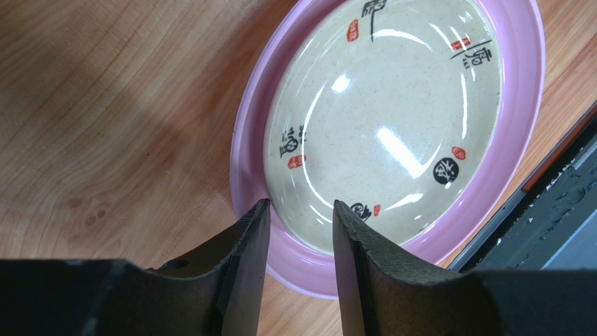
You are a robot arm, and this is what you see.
> Determine the axial distance between the fingertips and the cream plate located at x=385, y=119. Reply in plain English.
The cream plate located at x=385, y=119: 52 millimetres.
> Find: distance between gripper tips and the pink plate located at x=522, y=104. Reply in plain English.
161 millimetres away.
> What's the lateral misalignment of the cream plate located at x=385, y=119 relative to the jaws? Reply in plain English.
For the cream plate located at x=385, y=119: 48 millimetres to the right.
